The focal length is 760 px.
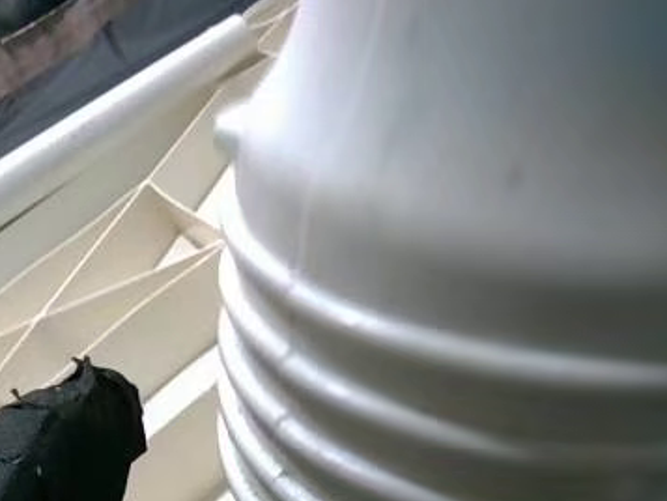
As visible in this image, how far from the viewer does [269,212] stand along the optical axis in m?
0.068

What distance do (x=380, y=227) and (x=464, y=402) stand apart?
0.60 inches

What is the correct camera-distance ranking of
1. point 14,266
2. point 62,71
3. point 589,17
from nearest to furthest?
point 589,17, point 14,266, point 62,71

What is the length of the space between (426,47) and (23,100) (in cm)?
76.0

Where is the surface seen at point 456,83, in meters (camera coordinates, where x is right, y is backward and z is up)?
(0.010, -0.060, 0.013)

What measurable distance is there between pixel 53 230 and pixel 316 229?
1.240ft

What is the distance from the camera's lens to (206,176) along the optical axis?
16.53 inches

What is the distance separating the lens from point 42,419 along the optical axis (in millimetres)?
78

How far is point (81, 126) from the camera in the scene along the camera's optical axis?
1.363 feet

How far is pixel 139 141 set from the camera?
42.6 cm

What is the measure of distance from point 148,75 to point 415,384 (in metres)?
0.406

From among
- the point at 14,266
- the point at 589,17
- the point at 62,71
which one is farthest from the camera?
the point at 62,71

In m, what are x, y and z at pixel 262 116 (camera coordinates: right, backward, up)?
(-0.007, -0.072, 0.012)

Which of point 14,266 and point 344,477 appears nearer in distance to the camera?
point 344,477

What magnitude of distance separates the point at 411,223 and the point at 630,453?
25 mm

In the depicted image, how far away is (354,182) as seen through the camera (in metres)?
0.062

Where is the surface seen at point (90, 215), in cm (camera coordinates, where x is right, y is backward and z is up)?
(-13.2, -41.5, 1.8)

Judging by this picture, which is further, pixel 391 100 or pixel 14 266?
pixel 14 266

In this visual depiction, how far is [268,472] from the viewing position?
76 millimetres

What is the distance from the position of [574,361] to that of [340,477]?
0.073 feet

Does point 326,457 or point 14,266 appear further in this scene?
point 14,266

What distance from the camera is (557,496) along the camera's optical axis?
60mm

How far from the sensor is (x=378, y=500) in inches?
2.49
